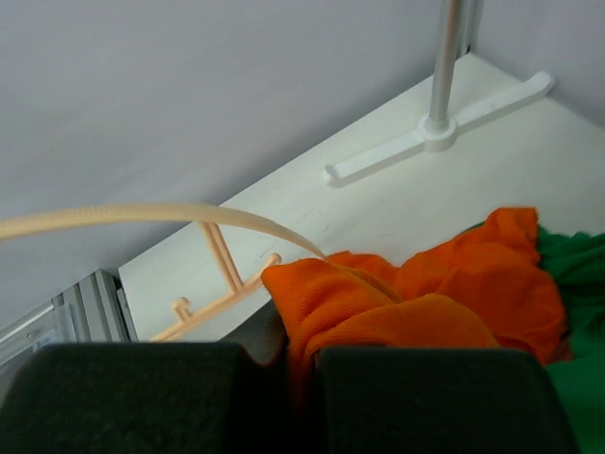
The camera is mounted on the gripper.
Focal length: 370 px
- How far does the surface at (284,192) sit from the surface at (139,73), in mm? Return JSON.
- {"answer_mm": 259}
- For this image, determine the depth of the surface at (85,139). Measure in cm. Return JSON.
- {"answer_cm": 43.0}
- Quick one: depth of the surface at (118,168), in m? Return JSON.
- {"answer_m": 0.480}
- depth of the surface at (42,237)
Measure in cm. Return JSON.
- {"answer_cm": 49.2}
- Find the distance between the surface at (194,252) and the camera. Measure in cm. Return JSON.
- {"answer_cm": 56.7}
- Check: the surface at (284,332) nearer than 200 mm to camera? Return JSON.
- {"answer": true}
